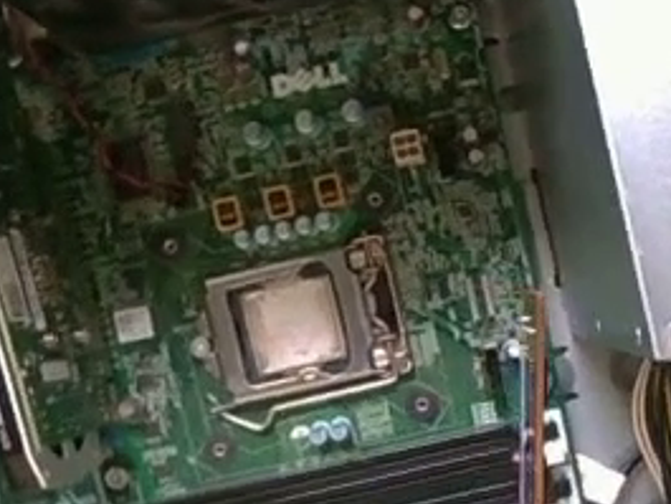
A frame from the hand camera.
Does the processor socket near x=310, y=325 stretch wider than 9 cm? Reply YES or NO.
NO
